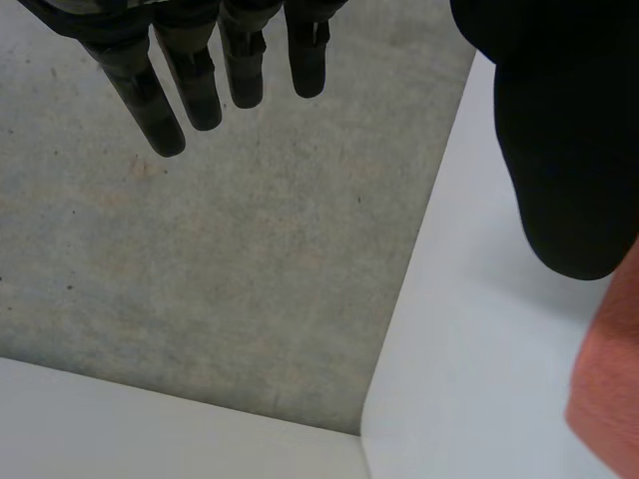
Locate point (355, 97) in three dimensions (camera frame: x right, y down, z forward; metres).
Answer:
(0.050, -0.205, 0.550)

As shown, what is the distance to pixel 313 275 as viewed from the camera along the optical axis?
58.5cm

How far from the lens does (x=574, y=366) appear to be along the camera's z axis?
9.25 inches

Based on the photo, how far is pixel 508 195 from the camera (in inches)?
14.54

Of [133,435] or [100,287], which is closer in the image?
[133,435]

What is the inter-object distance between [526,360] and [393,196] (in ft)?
1.097

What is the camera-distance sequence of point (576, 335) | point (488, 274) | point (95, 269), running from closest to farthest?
point (576, 335) < point (488, 274) < point (95, 269)

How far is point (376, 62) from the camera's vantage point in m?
0.545

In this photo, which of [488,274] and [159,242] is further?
[159,242]

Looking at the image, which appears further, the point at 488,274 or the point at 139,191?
the point at 139,191

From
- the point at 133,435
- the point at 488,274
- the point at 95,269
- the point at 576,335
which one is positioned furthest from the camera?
the point at 95,269

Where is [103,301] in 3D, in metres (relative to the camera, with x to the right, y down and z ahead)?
(-0.316, 0.086, 0.567)

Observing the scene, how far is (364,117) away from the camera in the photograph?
0.555 meters

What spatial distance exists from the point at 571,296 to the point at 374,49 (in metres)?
0.427

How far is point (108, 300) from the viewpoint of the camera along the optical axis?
56.8 centimetres

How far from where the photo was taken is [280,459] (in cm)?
51.0

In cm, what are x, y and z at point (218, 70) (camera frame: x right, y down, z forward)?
(-13.9, -23.5, 53.0)

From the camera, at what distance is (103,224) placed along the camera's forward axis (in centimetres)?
55.0

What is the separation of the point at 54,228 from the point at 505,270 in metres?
0.575

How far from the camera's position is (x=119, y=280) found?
1.852 feet

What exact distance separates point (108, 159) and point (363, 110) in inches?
14.24

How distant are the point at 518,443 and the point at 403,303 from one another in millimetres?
303

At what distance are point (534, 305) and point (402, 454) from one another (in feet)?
0.818
